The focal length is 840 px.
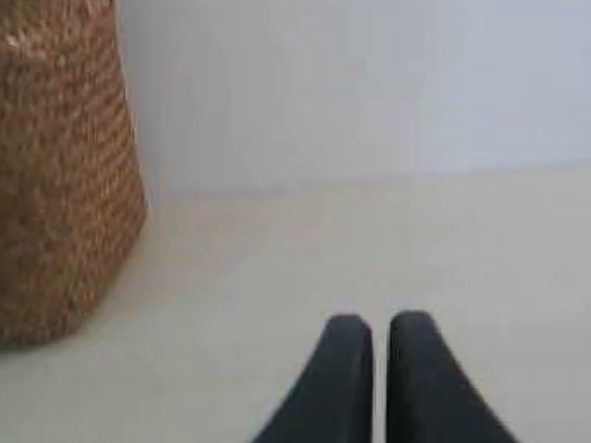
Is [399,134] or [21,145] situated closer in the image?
[21,145]

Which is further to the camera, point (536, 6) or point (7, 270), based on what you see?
point (536, 6)

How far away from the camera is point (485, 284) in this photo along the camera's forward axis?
0.549 meters

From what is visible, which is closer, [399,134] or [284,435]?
[284,435]

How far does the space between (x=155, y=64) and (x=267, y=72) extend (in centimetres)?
8.7

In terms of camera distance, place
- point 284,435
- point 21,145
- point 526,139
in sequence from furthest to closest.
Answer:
point 526,139 → point 21,145 → point 284,435

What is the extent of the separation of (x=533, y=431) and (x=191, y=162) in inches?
15.26

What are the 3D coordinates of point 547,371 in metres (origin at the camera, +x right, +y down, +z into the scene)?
(0.138, 0.083, 0.465)

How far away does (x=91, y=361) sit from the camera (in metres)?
0.538

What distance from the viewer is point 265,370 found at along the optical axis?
1.660ft

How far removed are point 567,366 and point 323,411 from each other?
0.407 meters

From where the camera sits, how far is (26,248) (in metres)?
0.527

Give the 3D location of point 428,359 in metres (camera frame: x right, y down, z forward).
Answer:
(0.016, 0.016, 0.101)

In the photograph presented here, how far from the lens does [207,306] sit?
0.575 metres

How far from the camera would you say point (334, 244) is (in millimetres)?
627

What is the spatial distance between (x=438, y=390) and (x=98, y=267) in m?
0.502

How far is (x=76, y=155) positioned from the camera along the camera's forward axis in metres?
0.528

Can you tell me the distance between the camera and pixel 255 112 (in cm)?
68.8

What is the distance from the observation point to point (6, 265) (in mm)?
527

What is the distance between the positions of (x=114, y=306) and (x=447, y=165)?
0.287 meters

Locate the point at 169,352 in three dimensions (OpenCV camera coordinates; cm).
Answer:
(-7.5, 7.9, 53.6)

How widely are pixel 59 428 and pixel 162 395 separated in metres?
0.055

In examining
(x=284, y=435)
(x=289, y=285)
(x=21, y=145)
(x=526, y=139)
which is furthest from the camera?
(x=526, y=139)
